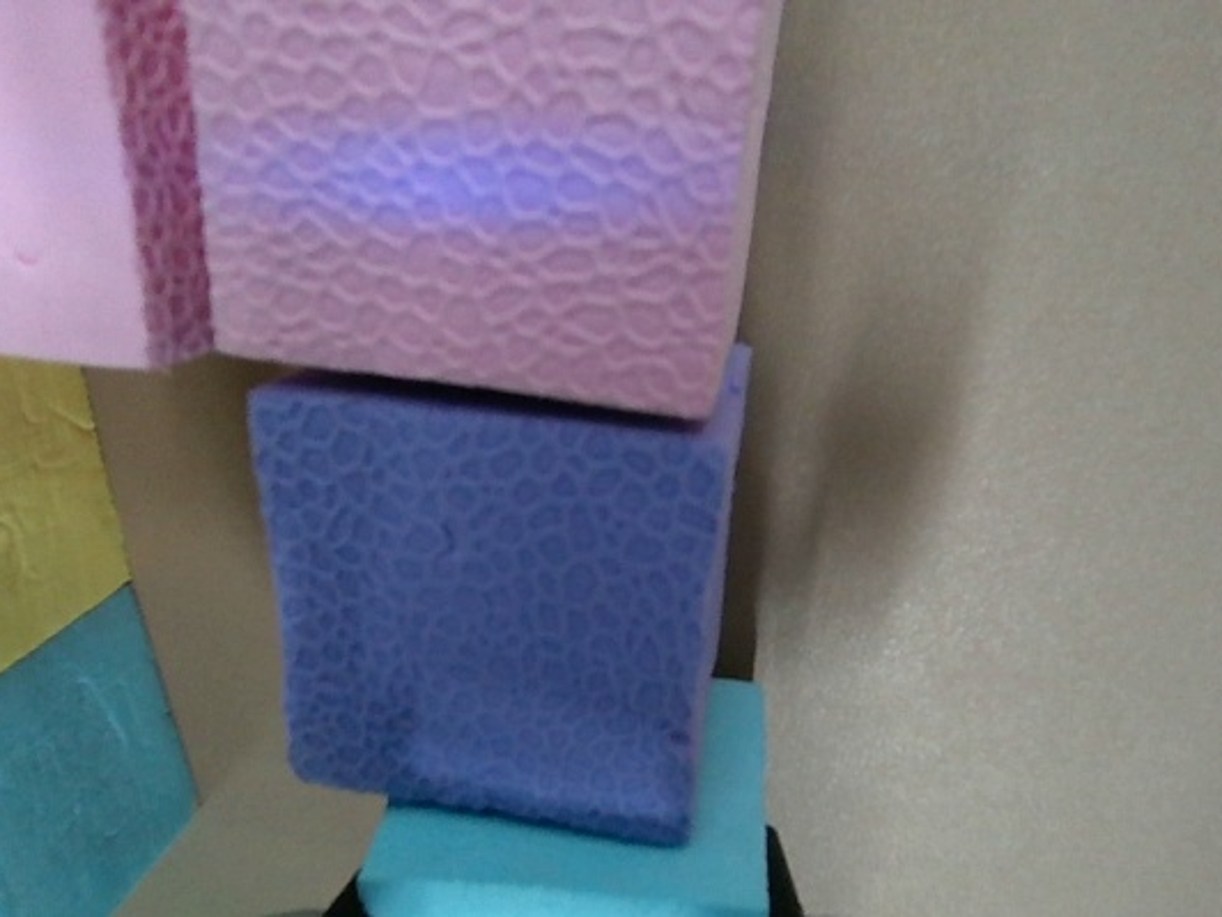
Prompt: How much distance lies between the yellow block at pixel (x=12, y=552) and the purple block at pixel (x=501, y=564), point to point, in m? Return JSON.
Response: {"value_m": 0.107}

